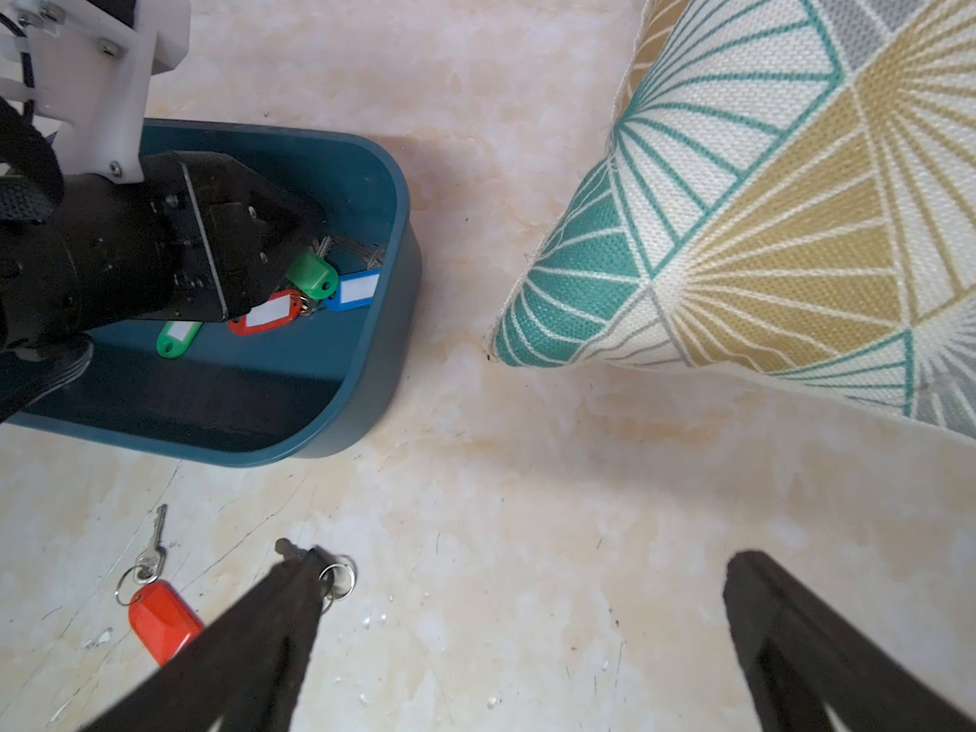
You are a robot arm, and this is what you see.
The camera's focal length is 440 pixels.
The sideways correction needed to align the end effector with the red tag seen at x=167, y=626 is 17.7 centimeters to the left.
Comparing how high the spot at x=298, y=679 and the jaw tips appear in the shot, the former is lower.
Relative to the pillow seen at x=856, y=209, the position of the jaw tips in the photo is lower.
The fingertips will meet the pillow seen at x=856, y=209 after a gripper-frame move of 9.9 centimeters to the right, 6.2 centimeters up and 7.1 centimeters forward.
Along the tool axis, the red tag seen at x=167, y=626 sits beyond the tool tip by 7.3 centimeters.
